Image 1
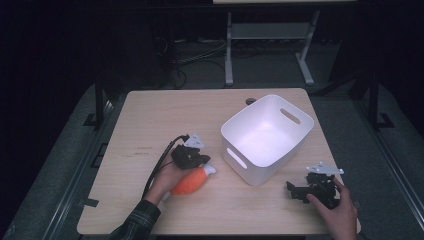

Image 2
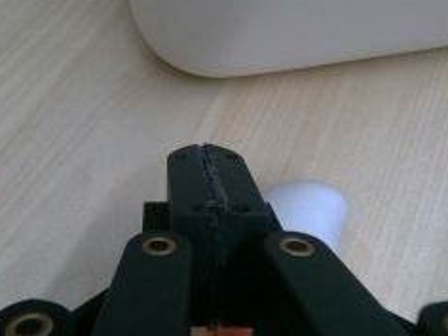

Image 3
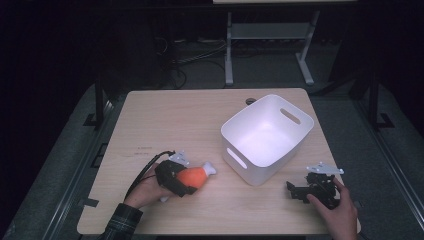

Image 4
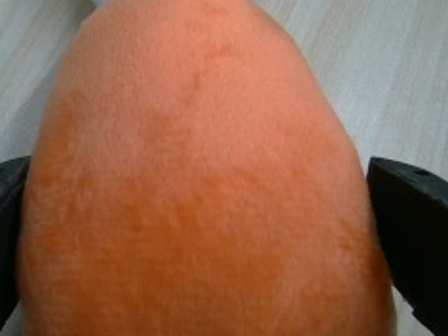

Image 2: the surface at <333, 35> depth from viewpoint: 15.1 cm
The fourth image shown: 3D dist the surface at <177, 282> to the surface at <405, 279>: 4.9 cm
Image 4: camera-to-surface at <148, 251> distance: 6.4 cm
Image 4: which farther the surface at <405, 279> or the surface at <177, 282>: the surface at <405, 279>
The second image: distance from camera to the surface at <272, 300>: 7.3 cm
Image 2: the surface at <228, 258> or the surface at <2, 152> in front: the surface at <228, 258>
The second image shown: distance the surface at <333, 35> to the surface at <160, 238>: 10.9 cm
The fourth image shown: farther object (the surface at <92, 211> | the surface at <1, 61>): the surface at <1, 61>
